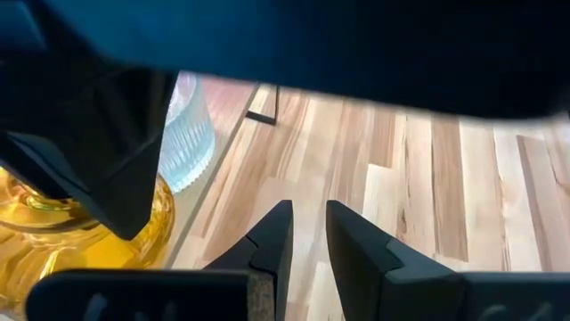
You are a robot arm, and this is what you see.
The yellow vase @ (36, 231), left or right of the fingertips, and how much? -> 0.114 m left
